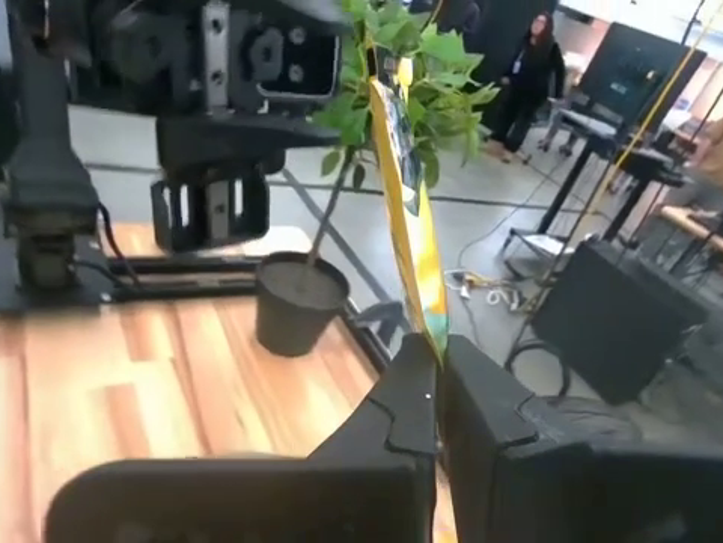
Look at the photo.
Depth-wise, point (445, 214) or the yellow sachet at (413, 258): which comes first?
The yellow sachet at (413, 258), it seems.
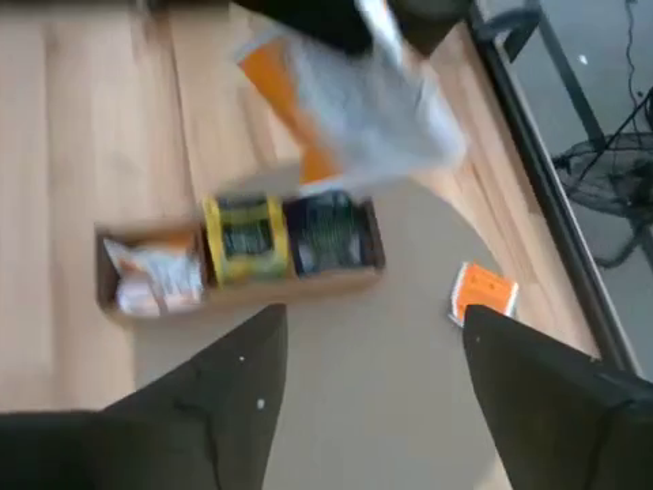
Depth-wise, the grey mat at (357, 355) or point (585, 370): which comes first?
Point (585, 370), it seems.
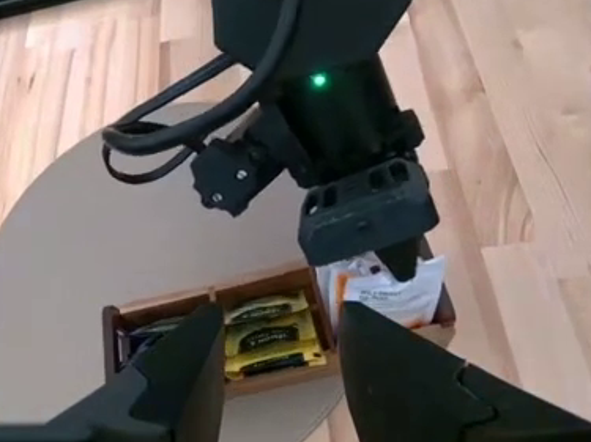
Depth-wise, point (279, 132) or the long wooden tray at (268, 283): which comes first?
Point (279, 132), it seems.
